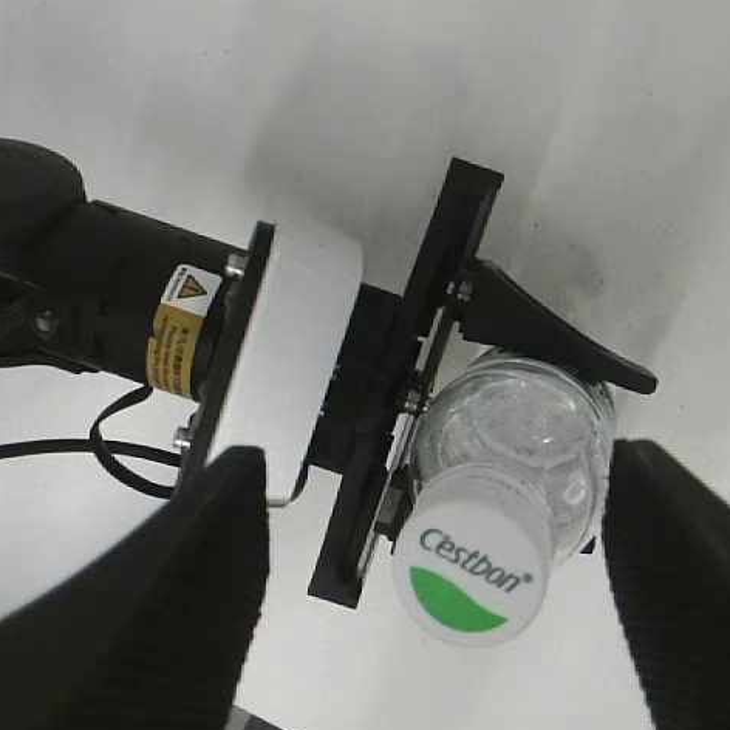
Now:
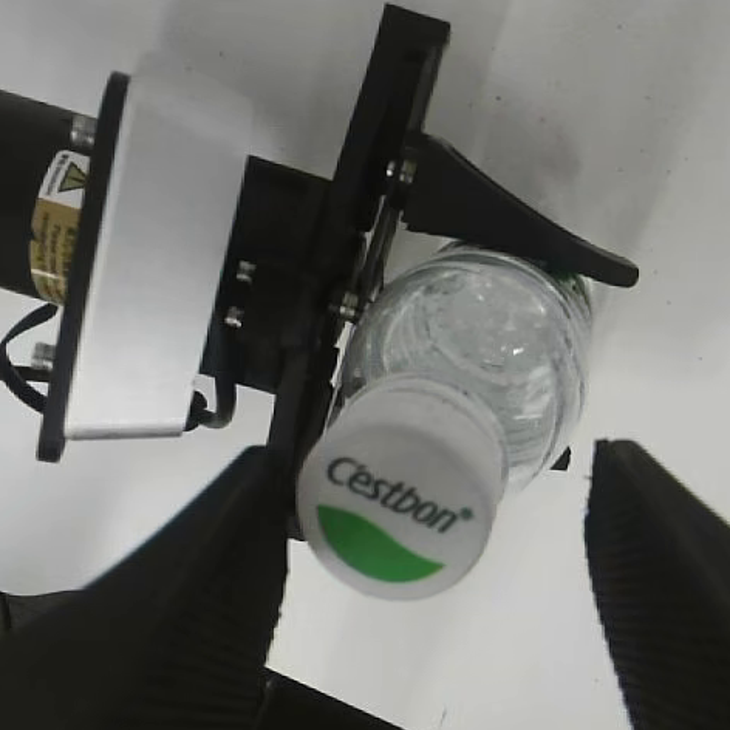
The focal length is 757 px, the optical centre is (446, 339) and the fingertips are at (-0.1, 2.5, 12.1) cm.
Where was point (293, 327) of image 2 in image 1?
[365, 418]
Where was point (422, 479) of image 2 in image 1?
[492, 549]
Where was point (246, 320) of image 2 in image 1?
[329, 412]
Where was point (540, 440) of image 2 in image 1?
[576, 523]
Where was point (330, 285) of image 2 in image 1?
[397, 383]
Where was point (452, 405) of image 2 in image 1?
[514, 491]
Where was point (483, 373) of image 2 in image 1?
[518, 456]
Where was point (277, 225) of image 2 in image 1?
[358, 332]
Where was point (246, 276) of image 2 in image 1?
[334, 375]
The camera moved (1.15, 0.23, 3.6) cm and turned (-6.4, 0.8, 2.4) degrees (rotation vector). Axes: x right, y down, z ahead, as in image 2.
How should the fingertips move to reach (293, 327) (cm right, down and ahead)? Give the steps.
In image 1: (365, 418)
Lens distortion: small
With the camera's turn undone = (365, 418) rotated by (6.4, -0.8, -2.4) degrees = (356, 337)
Shift in x = 356 - 293 = 63 px
Pixels from centre = 356 - 446 = -90 px
Depth = (focal length * move right - pixels from centre * move ahead) / shift = (757 * 1.15 - (-90) * 3.6) / 63 = (870.55 - (-324)) / 63 = 1194.55 / 63 = 19.0 cm
Right of the camera = (x - centre x) * depth / focal length = (293 - 446) * 19.0 / 757 = -3.8 cm
Down from the camera = (y - centre y) * depth / focal length = (327 - 339) * 19.0 / 757 = -0.3 cm
Offset = (right, down, depth) - fingertips = (-3.8, -0.3, 19.0) - (-0.1, 2.5, 12.1) = (-3.7, -2.8, 6.9) cm
Is that point where the fingertips would close? no
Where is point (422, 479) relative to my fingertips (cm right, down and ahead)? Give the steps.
In image 1: (492, 549)
Lens distortion: small
With the camera's turn undone = (492, 549) rotated by (6.4, -0.8, -2.4) degrees = (487, 458)
Shift in x = 487 - 422 = 65 px
Pixels from centre = 487 - 446 = 41 px
Depth = (focal length * move right - pixels from centre * move ahead) / shift = (757 * 1.15 - 41 * 3.6) / 65 = (870.55 - 147.6) / 65 = 722.95 / 65 = 11.1 cm
Right of the camera = (x - centre x) * depth / focal length = (422 - 446) * 11.1 / 757 = -0.4 cm
Down from the camera = (y - centre y) * depth / focal length = (479 - 339) * 11.1 / 757 = 2.1 cm
Offset = (right, down, depth) - fingertips = (-0.4, 2.1, 11.1) - (-0.1, 2.5, 12.1) = (-0.3, -0.4, -1.0) cm
Is that point where the fingertips would close? yes
